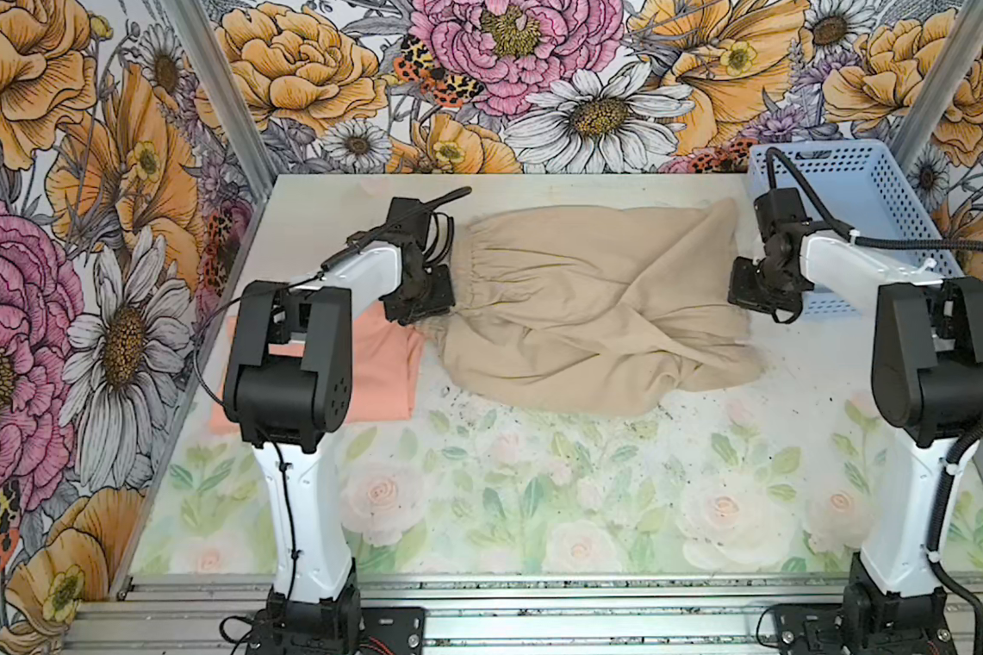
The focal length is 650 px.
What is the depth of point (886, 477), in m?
0.64
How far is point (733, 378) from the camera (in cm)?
96.9
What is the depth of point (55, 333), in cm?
74.6
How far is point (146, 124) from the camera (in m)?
0.91
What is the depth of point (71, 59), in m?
0.77
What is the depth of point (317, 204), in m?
1.21
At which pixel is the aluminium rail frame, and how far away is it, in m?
(125, 631), 0.810 m
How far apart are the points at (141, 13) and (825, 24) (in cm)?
101.2
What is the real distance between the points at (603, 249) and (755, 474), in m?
0.42
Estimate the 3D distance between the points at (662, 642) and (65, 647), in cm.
69.4
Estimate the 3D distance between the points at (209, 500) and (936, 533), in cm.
85.1
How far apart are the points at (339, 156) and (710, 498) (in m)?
0.88
